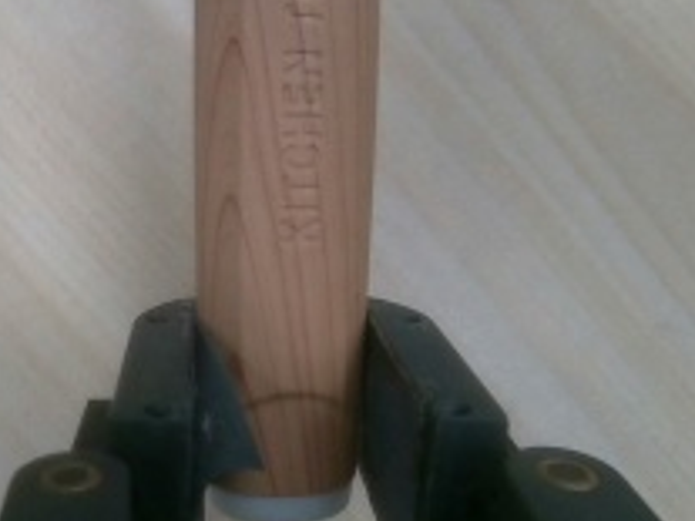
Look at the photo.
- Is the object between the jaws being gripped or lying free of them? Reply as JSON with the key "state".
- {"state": "gripped"}
- What's the z-distance of the wooden handle at column 287, row 193 from the camera? Give it in centimetres. No need to be exact. Write numbers in words.
- Nine centimetres
- Could you estimate how much farther the surface at column 475, row 31 is from the camera than the surface at column 347, row 173? Give it in centimetres. No need to be exact. Write numbers in words.
- Seven centimetres
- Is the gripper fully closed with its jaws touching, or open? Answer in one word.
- Open
- The surface at column 256, row 341 — depth? Give it in centimetres. No need to be exact. Write numbers in words.
- Nine centimetres
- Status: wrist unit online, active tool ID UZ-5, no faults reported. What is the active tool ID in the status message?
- The active tool ID is UZ-5.
- Please give distance of the wooden handle at column 287, row 193 from the surface at column 434, row 183. Give it in centimetres. No need to be exact. Write numbers in words.
- Seven centimetres
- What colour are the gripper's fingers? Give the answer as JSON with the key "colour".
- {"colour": "black"}
